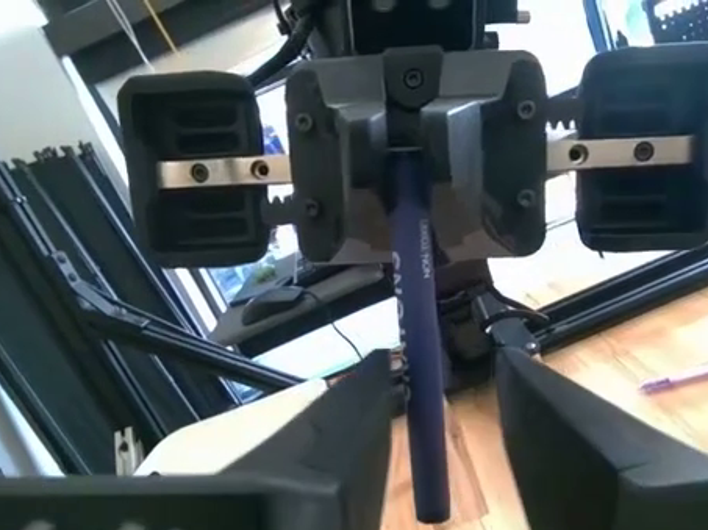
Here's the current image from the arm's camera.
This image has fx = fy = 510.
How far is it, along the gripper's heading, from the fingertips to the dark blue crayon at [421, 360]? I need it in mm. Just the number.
8
